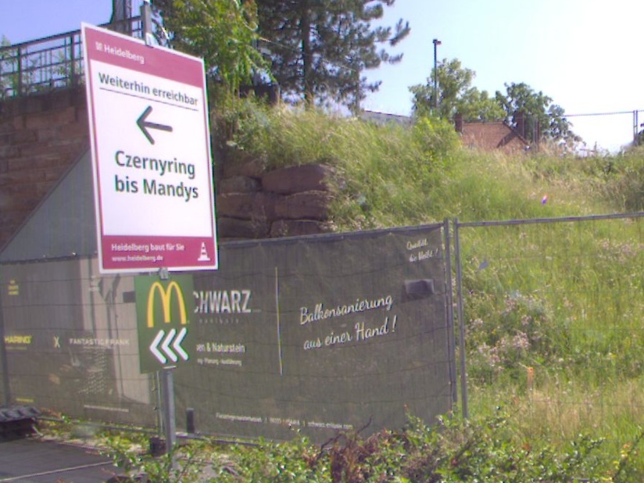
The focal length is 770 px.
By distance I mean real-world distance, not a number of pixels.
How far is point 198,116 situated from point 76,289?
4747 mm

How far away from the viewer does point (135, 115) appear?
4.37 meters

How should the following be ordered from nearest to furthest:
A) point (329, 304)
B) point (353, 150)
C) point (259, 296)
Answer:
point (329, 304) → point (259, 296) → point (353, 150)

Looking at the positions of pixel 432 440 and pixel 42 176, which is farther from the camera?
pixel 42 176

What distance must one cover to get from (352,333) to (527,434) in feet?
6.09

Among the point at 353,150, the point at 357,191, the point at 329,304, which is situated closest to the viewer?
the point at 329,304

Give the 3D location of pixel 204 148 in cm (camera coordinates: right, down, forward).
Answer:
(-66, -51, 478)

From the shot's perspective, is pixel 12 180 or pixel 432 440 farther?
pixel 12 180

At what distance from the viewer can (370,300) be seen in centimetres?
612

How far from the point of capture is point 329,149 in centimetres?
1517

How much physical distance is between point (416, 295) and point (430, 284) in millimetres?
173

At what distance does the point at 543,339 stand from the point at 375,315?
4.13 meters

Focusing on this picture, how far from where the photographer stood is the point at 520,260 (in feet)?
38.6

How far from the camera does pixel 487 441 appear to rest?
248 inches

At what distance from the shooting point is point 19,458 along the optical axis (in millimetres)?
8094

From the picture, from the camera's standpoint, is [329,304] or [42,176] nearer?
[329,304]

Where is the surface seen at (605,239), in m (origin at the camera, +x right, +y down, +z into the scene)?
(5.22, -0.07, 13.64)

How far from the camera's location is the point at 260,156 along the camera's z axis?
51.0 feet

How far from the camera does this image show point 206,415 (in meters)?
7.55

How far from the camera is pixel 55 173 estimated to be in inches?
665

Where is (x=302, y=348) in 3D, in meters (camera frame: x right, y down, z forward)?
(-0.16, 0.89, 6.66)

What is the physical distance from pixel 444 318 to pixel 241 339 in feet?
7.16

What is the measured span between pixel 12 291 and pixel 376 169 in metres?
7.06
